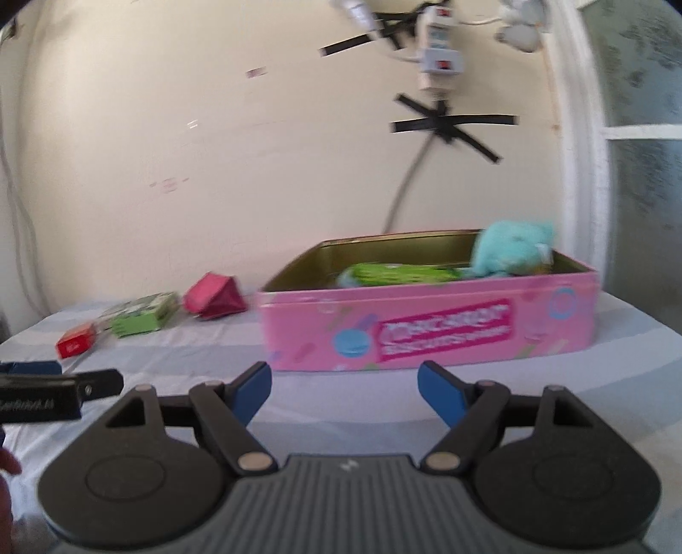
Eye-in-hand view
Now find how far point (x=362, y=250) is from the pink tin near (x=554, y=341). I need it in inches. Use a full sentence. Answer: In the real scene, the pink tin near (x=554, y=341) and point (x=362, y=250) are separated by 14.1 in, point to point.
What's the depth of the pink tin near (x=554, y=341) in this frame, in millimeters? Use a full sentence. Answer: In camera coordinates, the pink tin near (x=554, y=341) has a depth of 231 mm.
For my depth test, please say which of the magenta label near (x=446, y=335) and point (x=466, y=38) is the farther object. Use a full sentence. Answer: As for the magenta label near (x=446, y=335) and point (x=466, y=38), the farther away is point (x=466, y=38).
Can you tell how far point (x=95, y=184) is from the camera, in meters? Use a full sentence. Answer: Looking through the camera, point (x=95, y=184) is about 0.504 m away.
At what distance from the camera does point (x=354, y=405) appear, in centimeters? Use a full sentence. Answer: From the viewpoint of this photo, point (x=354, y=405) is 21.8 cm away.
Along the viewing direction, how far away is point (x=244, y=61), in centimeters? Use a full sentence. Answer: The distance from the camera to point (x=244, y=61) is 43.6 cm.
